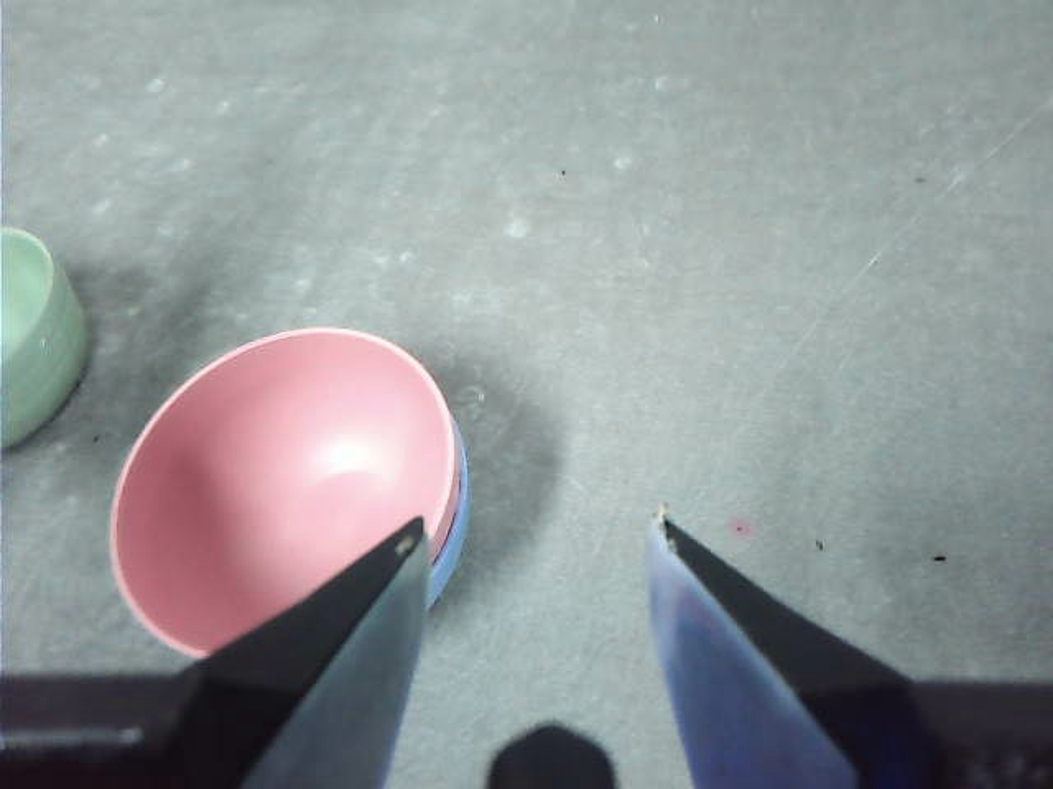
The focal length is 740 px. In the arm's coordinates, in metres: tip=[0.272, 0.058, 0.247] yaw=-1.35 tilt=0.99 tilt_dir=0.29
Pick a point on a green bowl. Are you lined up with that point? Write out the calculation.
Green bowl: pixel (45, 332)
Where the gripper would land if lowered vertically: (583, 729)
Offset right in the image ≈ -0.278 m
Offset up in the image ≈ 0.196 m
Image right, in the arm's axes = (cos(yaw), sin(yaw)) = (cos(-1.35), sin(-1.35)) = (0.219, -0.976)
Image up, in the arm's axes = (-sin(yaw), cos(yaw)) = (0.976, 0.219)
Move = offset right · image right + offset up · image up = -0.278 · (0.219, -0.976) + 0.196 · (0.976, 0.219) = (0.130, 0.314) m
New position = tip + move = (0.272, 0.058) + (0.130, 0.314) = (0.402, 0.372) m
Length of the move = √(0.130² + 0.314²) = 0.340 m
Lined up (within 0.02 m)? 0.340 ≥ 0.02, so no
